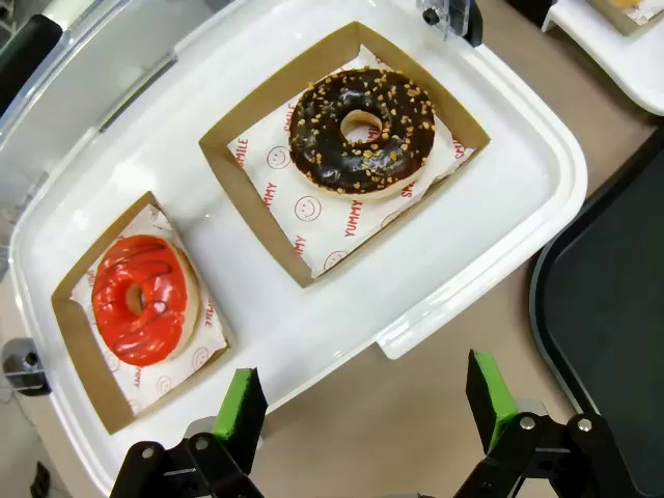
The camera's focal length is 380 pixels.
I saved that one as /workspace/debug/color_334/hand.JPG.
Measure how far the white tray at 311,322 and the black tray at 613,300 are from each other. Looks like 20.7 centimeters.
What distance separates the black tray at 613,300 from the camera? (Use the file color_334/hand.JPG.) I'd say 20.3 centimeters.
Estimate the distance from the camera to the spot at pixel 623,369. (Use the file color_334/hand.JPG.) The spot at pixel 623,369 sits about 19.5 centimeters away.
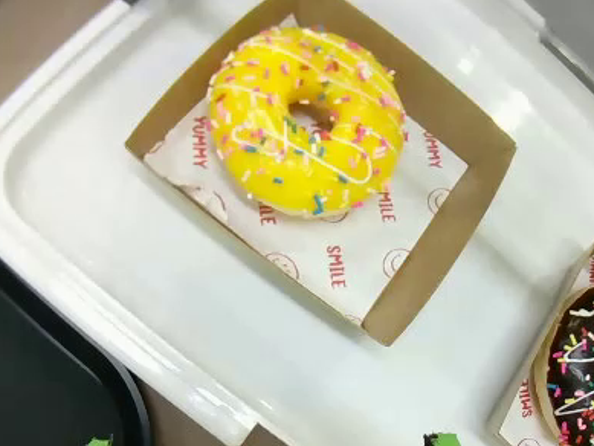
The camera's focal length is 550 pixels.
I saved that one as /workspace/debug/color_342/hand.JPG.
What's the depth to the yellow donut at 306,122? It's roughly 25.3 centimeters from the lens.
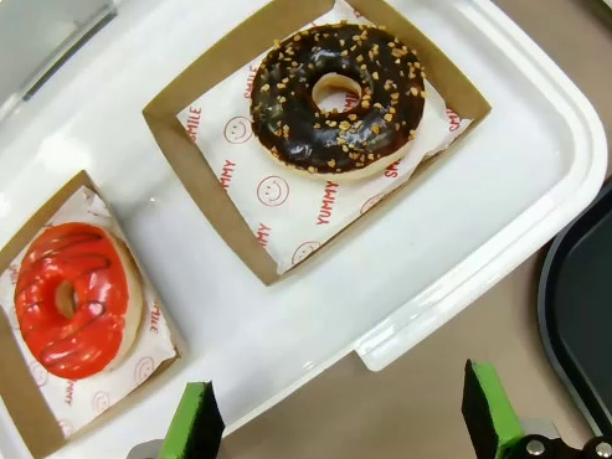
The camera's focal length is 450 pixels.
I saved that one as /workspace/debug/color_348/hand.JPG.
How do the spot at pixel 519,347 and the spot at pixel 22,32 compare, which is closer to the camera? Going with the spot at pixel 519,347.
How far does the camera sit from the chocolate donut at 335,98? Around 24.0 centimeters.
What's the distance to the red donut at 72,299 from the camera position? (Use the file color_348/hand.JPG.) 24.9 centimeters or so.
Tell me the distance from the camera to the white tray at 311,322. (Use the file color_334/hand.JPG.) That's 23.9 centimeters.
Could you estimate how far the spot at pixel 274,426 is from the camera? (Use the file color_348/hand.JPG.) The depth is 23.4 centimeters.
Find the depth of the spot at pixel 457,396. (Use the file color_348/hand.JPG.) About 21.8 centimeters from the camera.
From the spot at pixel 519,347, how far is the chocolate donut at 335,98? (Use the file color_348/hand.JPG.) Just about 16.7 centimeters.
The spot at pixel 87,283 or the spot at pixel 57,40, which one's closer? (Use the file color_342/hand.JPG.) The spot at pixel 87,283 is the nearer one.
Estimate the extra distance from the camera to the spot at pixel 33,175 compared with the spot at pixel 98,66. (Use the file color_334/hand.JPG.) 4.1 centimeters, approximately.
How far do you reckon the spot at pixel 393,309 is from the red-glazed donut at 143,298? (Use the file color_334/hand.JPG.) Roughly 17.7 centimeters in a straight line.
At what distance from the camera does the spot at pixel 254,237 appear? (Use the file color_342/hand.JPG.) It's 24.8 centimeters away.
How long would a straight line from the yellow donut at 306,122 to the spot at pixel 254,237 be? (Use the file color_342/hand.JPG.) roughly 5.8 centimeters
